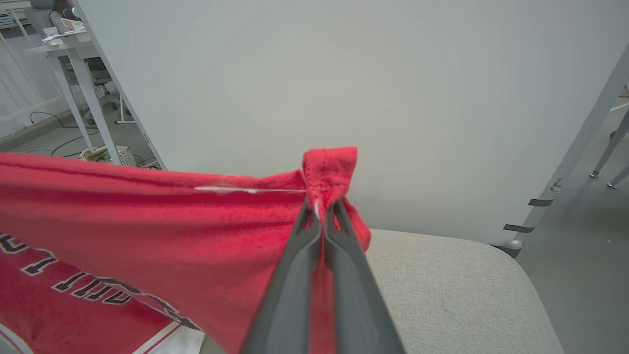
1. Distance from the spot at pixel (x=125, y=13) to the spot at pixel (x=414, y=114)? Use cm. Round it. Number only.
75
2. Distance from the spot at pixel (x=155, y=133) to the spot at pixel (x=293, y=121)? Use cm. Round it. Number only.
56
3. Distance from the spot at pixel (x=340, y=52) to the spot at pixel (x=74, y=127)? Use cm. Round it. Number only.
308
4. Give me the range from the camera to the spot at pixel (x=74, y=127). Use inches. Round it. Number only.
92
